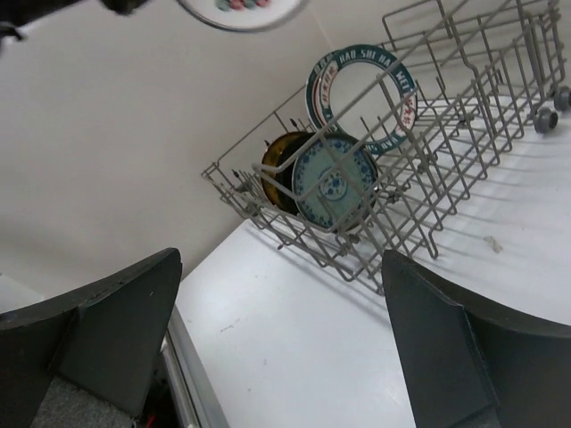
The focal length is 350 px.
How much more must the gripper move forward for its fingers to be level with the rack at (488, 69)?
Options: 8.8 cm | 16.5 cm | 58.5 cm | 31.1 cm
31.1 cm
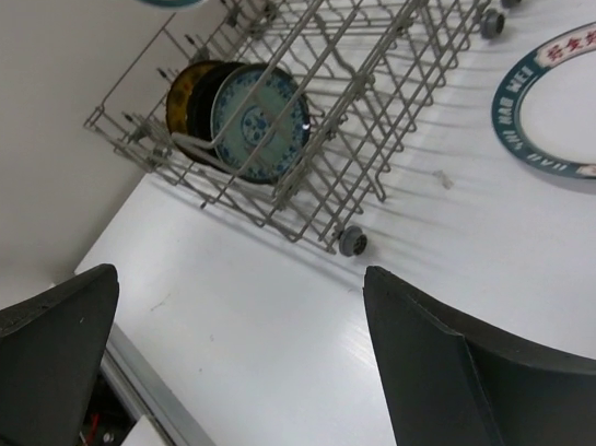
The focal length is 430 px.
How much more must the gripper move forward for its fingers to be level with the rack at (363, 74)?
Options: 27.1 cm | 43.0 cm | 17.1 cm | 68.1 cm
27.1 cm
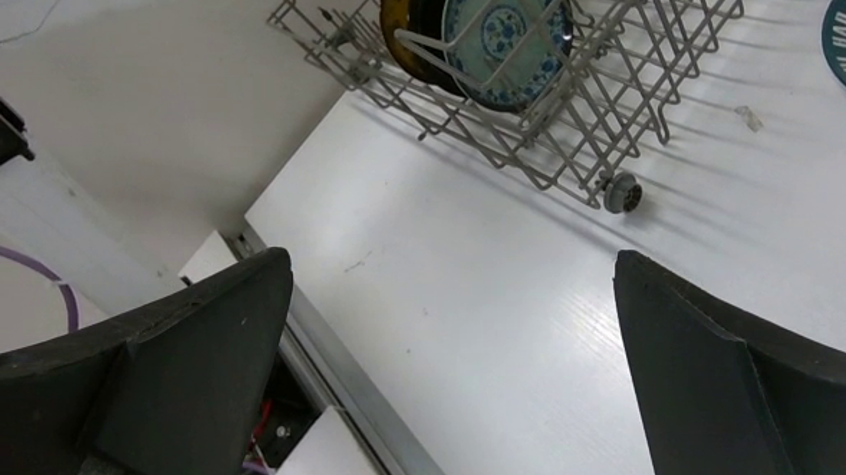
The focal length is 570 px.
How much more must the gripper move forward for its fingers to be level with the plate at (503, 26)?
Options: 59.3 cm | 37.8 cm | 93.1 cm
37.8 cm
